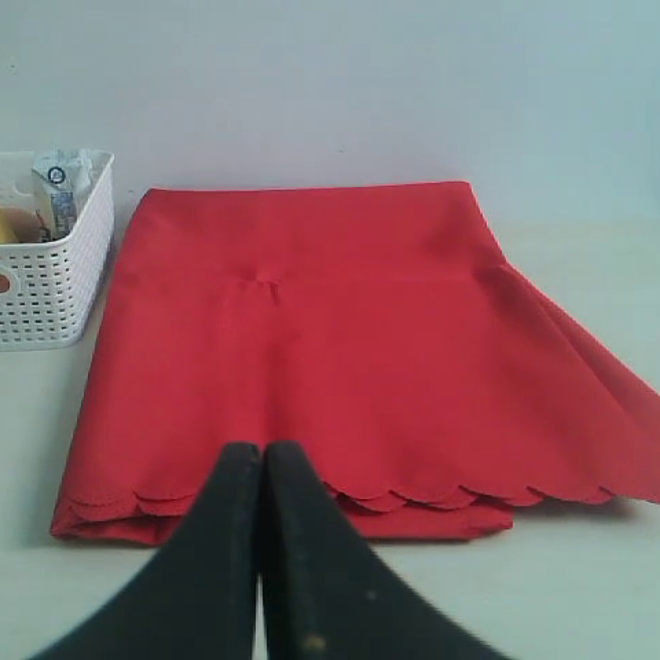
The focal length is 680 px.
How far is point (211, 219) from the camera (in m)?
0.634
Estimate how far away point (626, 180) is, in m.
0.675
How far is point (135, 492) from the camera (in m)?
0.358
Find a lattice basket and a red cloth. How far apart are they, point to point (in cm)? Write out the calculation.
Lattice basket: pixel (0, 310), depth ≈ 48.6 cm
Red cloth: pixel (349, 337), depth ≈ 49.9 cm
Difference in the image plane ≈ 25.2 cm
Depth difference = 49.9 - 48.6 = 1.3 cm
Straight-line distance = √(difference in the image plane² + depth difference²) = √(25.2² + 1.3²) = 25.2 cm
